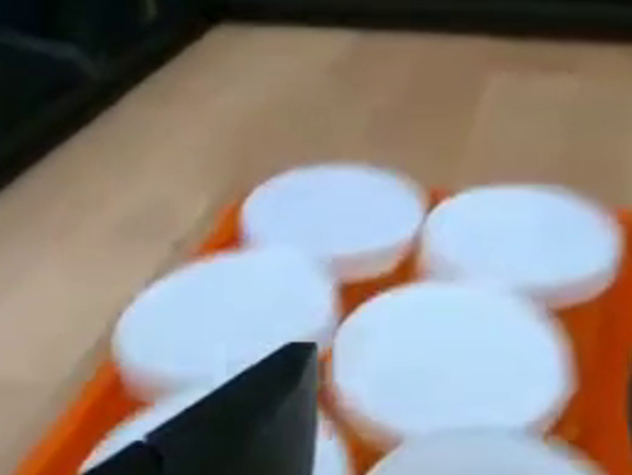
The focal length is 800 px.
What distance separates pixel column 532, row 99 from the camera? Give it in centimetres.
Roughly 41 cm.
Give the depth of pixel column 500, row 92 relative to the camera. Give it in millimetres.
Estimated at 418 mm.
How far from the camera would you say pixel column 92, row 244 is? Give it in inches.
It's 12 in away.
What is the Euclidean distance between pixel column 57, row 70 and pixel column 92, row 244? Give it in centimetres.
I'd say 14 cm.
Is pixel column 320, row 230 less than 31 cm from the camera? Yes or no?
Yes
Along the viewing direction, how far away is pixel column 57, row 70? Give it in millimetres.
I'd say 413 mm.
